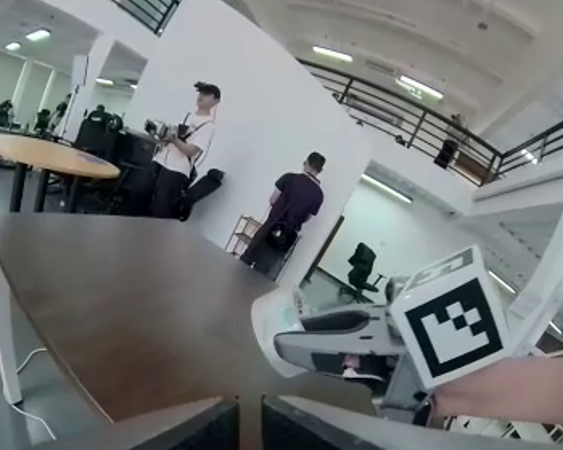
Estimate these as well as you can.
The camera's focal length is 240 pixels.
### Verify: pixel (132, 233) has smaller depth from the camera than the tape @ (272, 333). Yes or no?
no

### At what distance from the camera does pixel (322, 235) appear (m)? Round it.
2.98 m

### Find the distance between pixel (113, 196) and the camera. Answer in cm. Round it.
233 cm

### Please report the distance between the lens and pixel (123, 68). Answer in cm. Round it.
439 cm

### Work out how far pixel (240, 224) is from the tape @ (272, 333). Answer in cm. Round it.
269 cm

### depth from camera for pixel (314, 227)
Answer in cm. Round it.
300 cm

